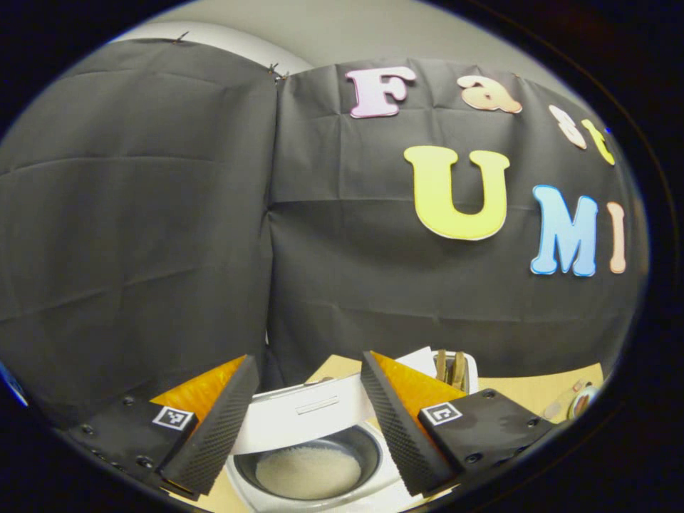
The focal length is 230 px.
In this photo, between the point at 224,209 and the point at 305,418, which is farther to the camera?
the point at 224,209

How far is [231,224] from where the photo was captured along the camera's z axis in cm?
59.6

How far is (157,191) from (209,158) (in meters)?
0.19

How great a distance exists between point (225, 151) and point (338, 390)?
70.2cm

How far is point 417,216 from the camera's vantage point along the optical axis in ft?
1.91

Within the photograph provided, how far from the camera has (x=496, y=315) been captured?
0.54 meters

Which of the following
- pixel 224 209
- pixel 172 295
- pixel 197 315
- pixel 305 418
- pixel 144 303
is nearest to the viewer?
pixel 305 418

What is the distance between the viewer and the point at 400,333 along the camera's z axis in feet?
2.12

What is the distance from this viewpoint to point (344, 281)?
2.198 feet

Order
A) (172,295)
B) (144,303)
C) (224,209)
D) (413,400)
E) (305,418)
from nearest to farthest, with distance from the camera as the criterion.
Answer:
(413,400) < (305,418) < (144,303) < (172,295) < (224,209)

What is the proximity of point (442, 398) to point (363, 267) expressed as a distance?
22.43 inches

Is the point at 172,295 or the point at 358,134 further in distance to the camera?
the point at 358,134

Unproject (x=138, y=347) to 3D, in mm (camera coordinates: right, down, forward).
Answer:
(-472, 251, 335)

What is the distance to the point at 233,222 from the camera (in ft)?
1.97

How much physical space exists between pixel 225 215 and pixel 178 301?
303 mm

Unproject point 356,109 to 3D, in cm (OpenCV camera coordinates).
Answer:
(6.9, -53.7, 59.3)

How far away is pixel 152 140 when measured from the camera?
0.33m

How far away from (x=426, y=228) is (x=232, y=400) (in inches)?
23.33

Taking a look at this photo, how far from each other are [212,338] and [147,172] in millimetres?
543

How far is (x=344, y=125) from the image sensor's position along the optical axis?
0.63 meters

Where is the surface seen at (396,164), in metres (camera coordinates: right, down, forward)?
(0.164, -0.296, 0.591)

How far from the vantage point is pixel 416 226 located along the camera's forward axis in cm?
58.7

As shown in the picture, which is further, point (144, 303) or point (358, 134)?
point (358, 134)
